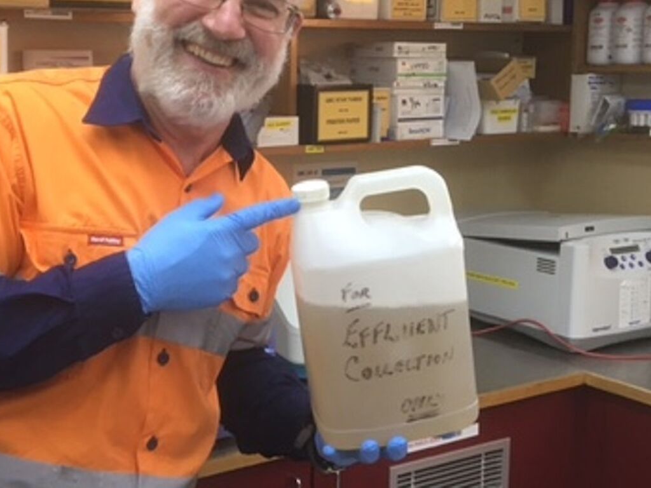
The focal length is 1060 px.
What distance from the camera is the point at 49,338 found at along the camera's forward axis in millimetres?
1219

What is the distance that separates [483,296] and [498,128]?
20.6 inches

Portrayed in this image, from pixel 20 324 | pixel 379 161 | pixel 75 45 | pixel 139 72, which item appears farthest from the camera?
pixel 379 161

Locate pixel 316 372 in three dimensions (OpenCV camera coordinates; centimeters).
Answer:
(-1, 17, 141)

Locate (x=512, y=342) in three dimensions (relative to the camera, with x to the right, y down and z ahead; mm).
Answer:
(515, 273, 2945)

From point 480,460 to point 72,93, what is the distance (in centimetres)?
156

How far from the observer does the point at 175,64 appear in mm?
1377

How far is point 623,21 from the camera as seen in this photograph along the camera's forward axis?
3174mm

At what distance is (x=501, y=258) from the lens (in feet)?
9.65

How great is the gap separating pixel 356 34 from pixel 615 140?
3.02 feet

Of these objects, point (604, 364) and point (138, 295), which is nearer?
point (138, 295)

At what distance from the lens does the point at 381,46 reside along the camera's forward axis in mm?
2947

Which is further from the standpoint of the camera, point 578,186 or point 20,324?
point 578,186

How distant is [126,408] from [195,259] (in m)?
0.25

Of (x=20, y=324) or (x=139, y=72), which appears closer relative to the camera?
(x=20, y=324)

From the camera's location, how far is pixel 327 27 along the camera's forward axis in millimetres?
2800

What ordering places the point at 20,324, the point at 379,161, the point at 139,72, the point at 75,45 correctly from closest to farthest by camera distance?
the point at 20,324
the point at 139,72
the point at 75,45
the point at 379,161

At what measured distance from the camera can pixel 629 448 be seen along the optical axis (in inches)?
104

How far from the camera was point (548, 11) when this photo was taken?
3.31m

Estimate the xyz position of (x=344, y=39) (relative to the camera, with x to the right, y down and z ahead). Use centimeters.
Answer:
(6, -61, 314)

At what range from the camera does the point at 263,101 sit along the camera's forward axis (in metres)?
2.73

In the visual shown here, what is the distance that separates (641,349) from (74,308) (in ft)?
6.75

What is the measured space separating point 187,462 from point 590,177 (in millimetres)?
2346
